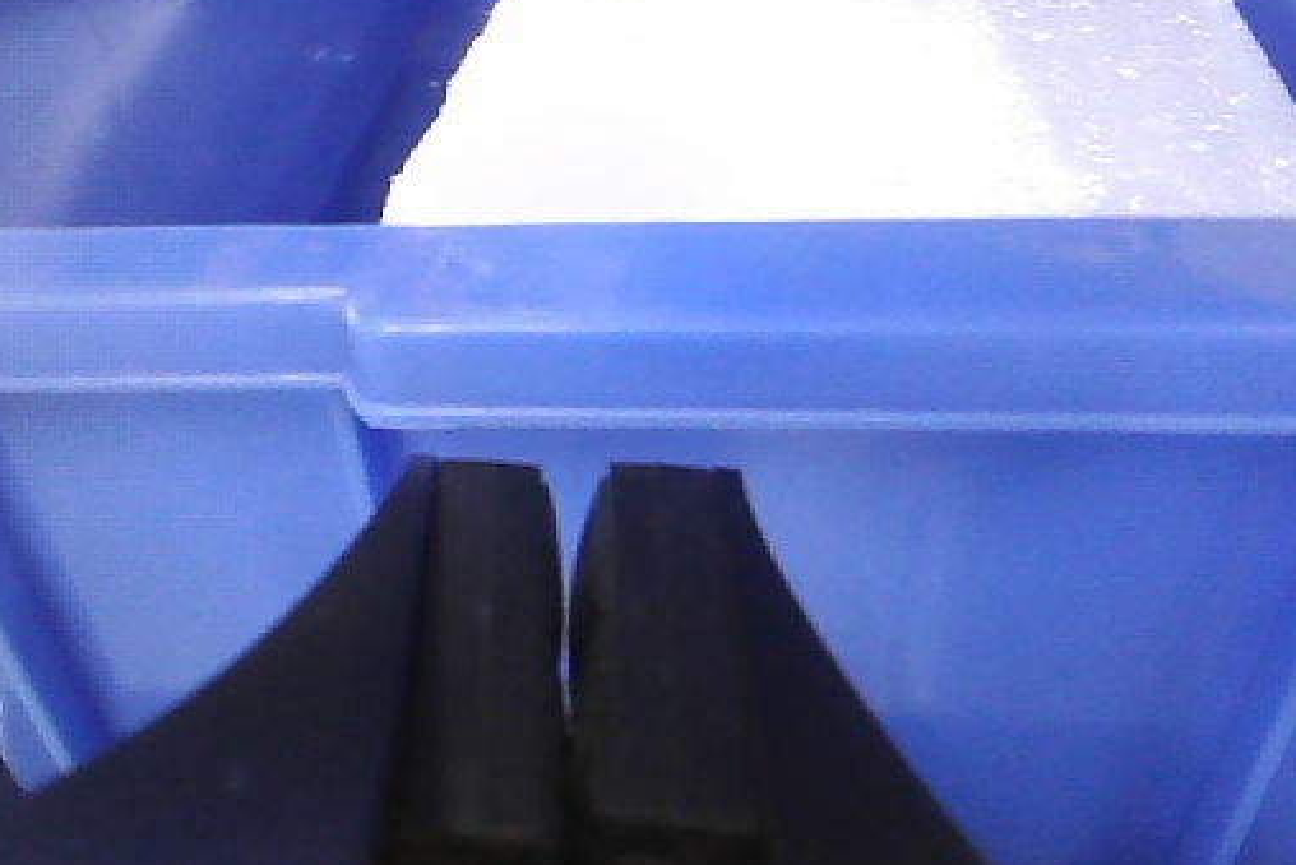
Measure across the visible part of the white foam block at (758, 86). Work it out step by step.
Actual span ≈ 24.5 cm
Edge pixels: (446, 89), (1280, 81)
Span in pixels = √((1280 − 446)² + (89 − 81)²) = 834 px
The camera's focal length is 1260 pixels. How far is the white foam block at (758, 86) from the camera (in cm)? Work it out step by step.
Depth = focal length × actual span ÷ span in pixels = 1260 × 24.5 ÷ 834 = 37.0 cm
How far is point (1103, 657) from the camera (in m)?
0.19
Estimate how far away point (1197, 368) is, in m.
0.14
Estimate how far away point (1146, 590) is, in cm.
17.8
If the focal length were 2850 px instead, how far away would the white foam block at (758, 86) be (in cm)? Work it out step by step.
Depth = focal length × actual span ÷ span in pixels = 2850 × 24.5 ÷ 834 = 83.7 cm
